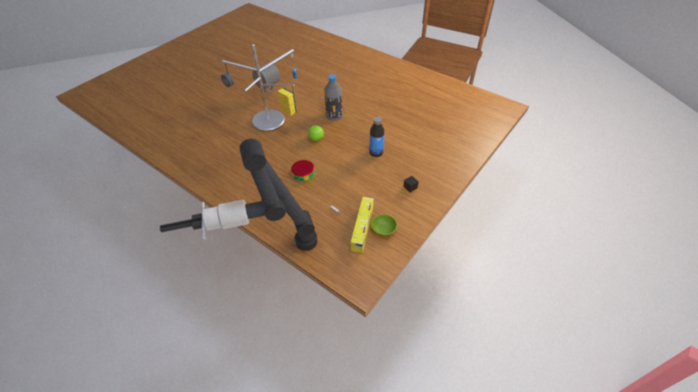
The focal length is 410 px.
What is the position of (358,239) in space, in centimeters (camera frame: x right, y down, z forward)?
(3.0, 13.2, 125.8)

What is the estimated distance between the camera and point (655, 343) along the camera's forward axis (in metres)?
1.849

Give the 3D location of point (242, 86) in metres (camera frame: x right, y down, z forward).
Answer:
(-0.488, -0.502, 1.891)

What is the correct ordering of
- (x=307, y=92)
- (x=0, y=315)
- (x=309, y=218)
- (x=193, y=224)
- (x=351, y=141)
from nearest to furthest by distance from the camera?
(x=193, y=224), (x=309, y=218), (x=351, y=141), (x=307, y=92), (x=0, y=315)

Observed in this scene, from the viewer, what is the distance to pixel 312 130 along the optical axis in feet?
5.225

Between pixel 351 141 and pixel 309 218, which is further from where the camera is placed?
pixel 351 141

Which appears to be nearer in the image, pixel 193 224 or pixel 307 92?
pixel 193 224

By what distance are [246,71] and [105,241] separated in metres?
1.235

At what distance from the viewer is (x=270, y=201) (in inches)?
41.67

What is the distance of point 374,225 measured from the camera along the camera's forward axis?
1335 millimetres

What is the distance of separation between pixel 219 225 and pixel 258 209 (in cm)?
10.7

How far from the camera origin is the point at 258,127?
1.672 metres

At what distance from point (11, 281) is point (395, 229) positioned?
6.793 feet

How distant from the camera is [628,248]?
7.165ft

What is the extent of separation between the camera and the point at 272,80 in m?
1.693

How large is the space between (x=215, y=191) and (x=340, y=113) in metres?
0.599

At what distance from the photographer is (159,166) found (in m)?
1.551

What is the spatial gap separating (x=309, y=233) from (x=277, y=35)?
1399 mm

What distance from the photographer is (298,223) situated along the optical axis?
120.0 centimetres

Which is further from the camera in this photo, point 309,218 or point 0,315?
point 0,315

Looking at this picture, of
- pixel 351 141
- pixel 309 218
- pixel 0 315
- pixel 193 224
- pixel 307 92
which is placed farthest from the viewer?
pixel 0 315

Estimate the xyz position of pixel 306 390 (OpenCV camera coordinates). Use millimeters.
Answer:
(-179, 823, 1740)

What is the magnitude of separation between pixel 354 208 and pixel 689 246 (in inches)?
77.36
